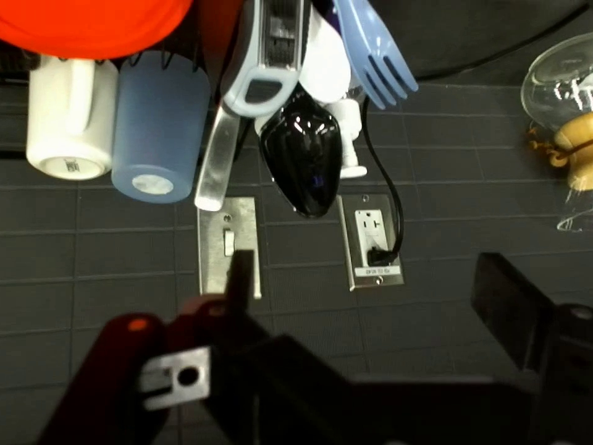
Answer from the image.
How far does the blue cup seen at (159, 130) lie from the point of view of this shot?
39.6cm
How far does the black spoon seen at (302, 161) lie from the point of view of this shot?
28.5cm
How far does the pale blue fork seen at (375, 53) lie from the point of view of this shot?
22.2cm
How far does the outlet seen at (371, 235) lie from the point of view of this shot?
50.3cm
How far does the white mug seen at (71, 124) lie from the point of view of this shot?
37.8cm
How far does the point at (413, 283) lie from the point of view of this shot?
50.3cm
